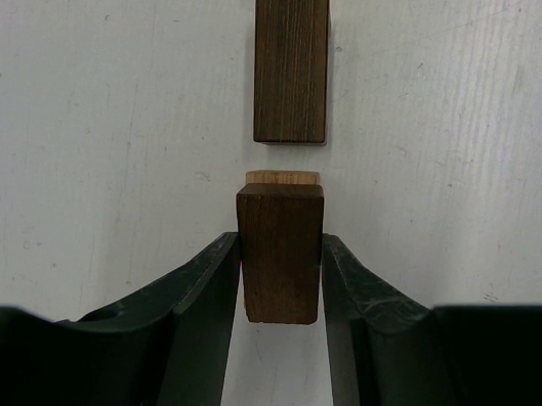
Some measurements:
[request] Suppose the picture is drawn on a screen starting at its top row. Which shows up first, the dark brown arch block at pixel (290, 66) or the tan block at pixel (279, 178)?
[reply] the dark brown arch block
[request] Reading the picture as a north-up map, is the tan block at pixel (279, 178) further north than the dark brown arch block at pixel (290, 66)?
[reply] no
